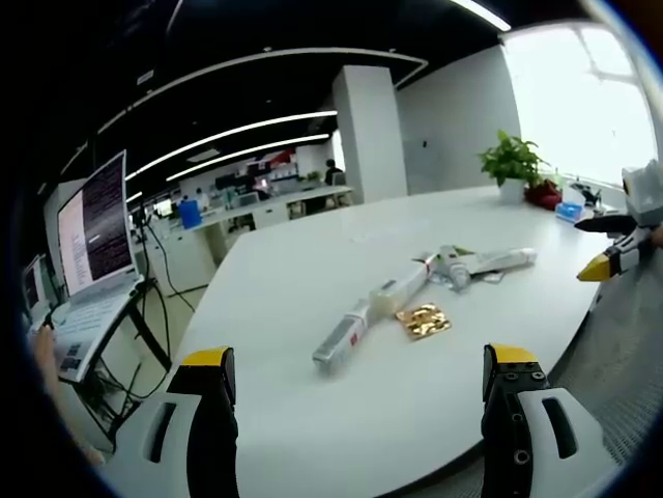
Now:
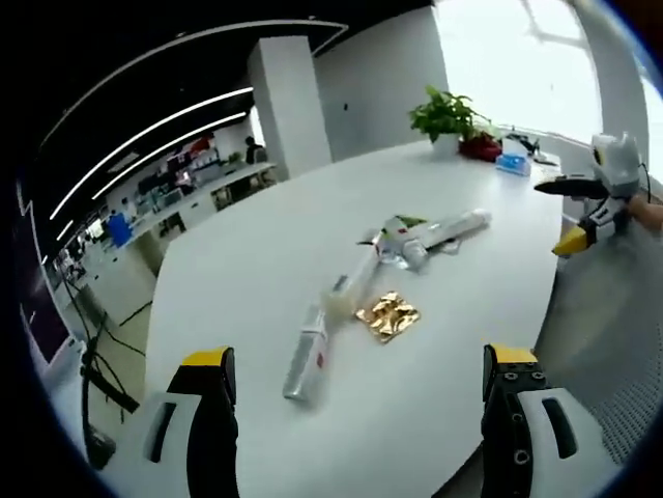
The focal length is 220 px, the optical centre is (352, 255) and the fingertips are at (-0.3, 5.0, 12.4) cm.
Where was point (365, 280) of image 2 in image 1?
[411, 290]
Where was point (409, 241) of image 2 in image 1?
[456, 264]
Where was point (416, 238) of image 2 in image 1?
[463, 263]
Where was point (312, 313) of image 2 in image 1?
[358, 304]
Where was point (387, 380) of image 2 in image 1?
[408, 369]
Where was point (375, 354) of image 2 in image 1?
[404, 348]
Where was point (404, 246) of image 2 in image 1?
[451, 268]
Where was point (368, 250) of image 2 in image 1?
[419, 266]
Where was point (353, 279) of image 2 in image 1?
[401, 286]
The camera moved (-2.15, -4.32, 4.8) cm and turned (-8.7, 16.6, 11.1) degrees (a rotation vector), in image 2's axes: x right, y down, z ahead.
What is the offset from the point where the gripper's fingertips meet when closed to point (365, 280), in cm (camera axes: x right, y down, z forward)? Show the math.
In image 1: (411, 290)
Lens distortion: small
With the camera's turn undone = (411, 290) rotated by (8.7, -16.6, -11.1) degrees = (348, 250)
Parallax in y = 250 - 280 = -30 px
Pixels from centre = 250 - 255 = -5 px
Depth = (focal length * move down - pixels from centre * move ahead) / parallax = (220 * (-4.32) - (-5) * 4.8) / (-30) = (-950.4 - (-24)) / (-30) = -926.4 / (-30) = 30.9 cm
Right of the camera = (x - centre x) * depth / focal length = (365 - 352) * 30.9 / 220 = 1.8 cm
Down from the camera = (y - centre y) * depth / focal length = (280 - 255) * 30.9 / 220 = 3.5 cm
From the fingertips = (right, down, depth) - fingertips = (1.8, 3.5, 30.9) - (-0.3, 5.0, 12.4) = (2.1, -1.5, 18.5) cm
Between the fingers? no
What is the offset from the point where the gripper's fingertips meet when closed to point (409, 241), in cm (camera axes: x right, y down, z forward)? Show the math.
In image 1: (456, 264)
Lens distortion: too large to triangulate
Depth by eye ≈ 34.3 cm
Right of the camera ≈ 9.2 cm
Down from the camera ≈ -2.3 cm
From the fingertips = (right, down, depth) - fingertips = (9.2, -2.3, 34.3) - (-0.3, 5.0, 12.4) = (9.5, -7.3, 21.9) cm
Between the fingers? no
